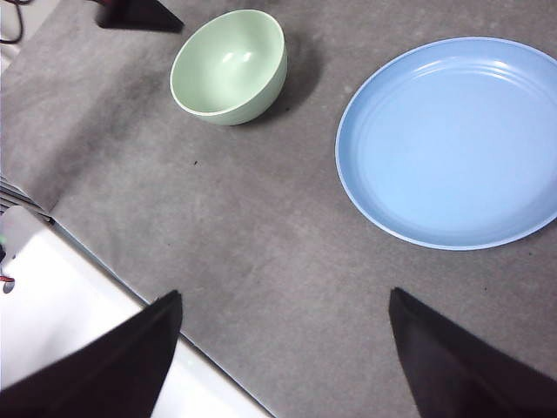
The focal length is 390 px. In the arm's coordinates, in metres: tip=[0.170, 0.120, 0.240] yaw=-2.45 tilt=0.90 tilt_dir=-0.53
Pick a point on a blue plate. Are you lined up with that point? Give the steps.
Blue plate: at (457, 139)
Where the gripper would land, going straight down: (395, 364)
Gap right in the image: about 0.076 m
Gap up in the image: about 0.185 m
Image right, in the arm's axes = (cos(yaw), sin(yaw)) = (cos(-2.45), sin(-2.45)) = (-0.770, -0.638)
Image up, in the arm's axes = (-sin(yaw), cos(yaw)) = (0.638, -0.770)
Move = gap right * image right + gap up * image up = 0.076 * (-0.770, -0.638) + 0.185 * (0.638, -0.770) = (0.060, -0.191) m
New position = tip + move = (0.170, 0.120) + (0.060, -0.191) = (0.230, -0.071) m
Distance to move = sqrt(0.060^2 + (-0.191)^2) = 0.200 m
Lined up (within 0.02 m)? 0.200 >= 0.02, so no
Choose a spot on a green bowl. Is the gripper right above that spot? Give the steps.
Green bowl: at (229, 66)
Where the gripper would land, going straight down: (395, 364)
Gap right in the image: about -0.154 m
Gap up in the image: about 0.334 m
Image right, in the arm's axes = (cos(yaw), sin(yaw)) = (cos(-2.45), sin(-2.45)) = (-0.770, -0.638)
Image up, in the arm's axes = (-sin(yaw), cos(yaw)) = (0.638, -0.770)
Move = gap right * image right + gap up * image up = -0.154 * (-0.770, -0.638) + 0.334 * (0.638, -0.770) = (0.332, -0.159) m
New position = tip + move = (0.170, 0.120) + (0.332, -0.159) = (0.502, -0.039) m
Distance to move = sqrt(0.332^2 + (-0.159)^2) = 0.368 m
Lined up (within 0.02 m)? 0.368 >= 0.02, so no
